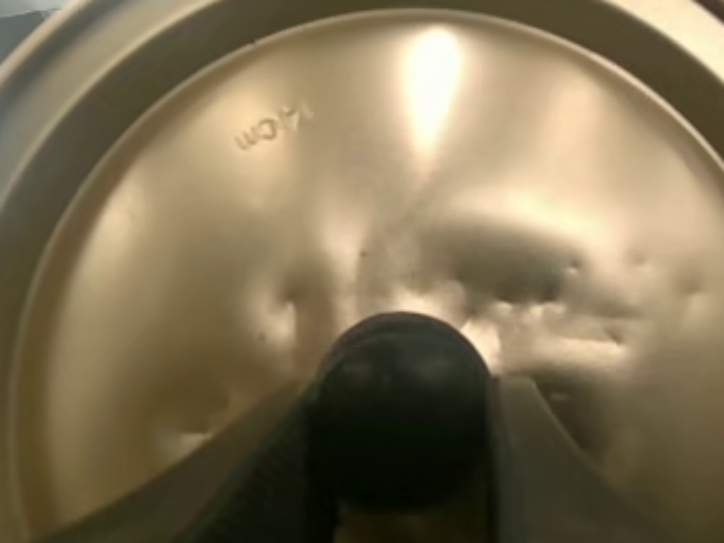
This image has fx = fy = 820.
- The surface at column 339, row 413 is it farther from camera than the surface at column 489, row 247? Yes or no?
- no
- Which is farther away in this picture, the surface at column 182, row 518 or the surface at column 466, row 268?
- the surface at column 466, row 268
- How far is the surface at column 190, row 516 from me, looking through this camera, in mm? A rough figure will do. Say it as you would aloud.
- eighty-five millimetres
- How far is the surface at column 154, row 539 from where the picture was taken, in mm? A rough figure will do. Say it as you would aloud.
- eighty millimetres
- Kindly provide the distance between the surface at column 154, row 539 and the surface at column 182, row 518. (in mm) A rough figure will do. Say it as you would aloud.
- five millimetres
